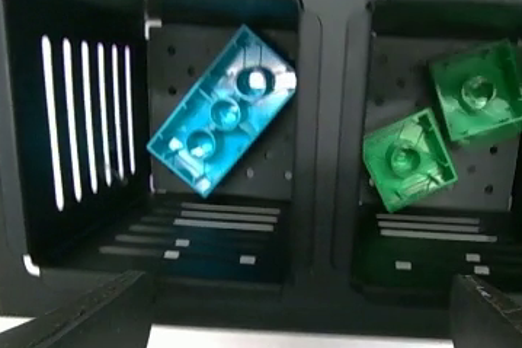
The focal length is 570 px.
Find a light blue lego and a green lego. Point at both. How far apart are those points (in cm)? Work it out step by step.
Light blue lego: pixel (247, 85), depth ≈ 23.0 cm
Green lego: pixel (406, 155), depth ≈ 23.7 cm
Difference in the image plane ≈ 7.0 cm
Depth difference = 23.7 - 23.0 = 0.7 cm
Distance = √(difference in the image plane² + depth difference²) = √(7.0² + 0.7²) = 7.0 cm
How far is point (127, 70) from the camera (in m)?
0.225
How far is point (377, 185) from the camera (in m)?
0.233
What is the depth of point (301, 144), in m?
0.148
